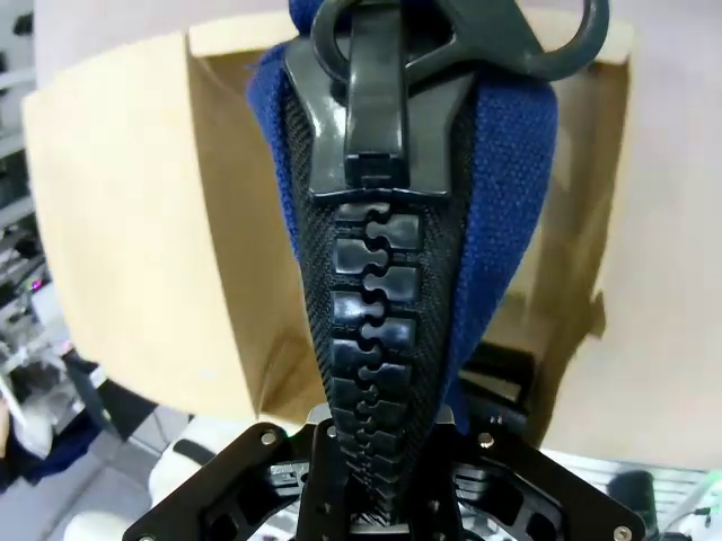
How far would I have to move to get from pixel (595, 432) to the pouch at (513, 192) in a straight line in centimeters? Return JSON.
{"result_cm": 30.9}
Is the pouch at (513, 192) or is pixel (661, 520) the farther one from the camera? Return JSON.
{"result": "pixel (661, 520)"}
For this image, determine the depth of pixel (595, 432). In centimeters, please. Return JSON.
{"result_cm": 28.4}
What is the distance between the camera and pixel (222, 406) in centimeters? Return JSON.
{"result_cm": 26.5}
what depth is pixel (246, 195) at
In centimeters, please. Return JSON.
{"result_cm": 22.4}
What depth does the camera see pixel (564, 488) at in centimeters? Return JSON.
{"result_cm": 7.7}
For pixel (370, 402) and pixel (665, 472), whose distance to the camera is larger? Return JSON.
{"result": "pixel (665, 472)"}
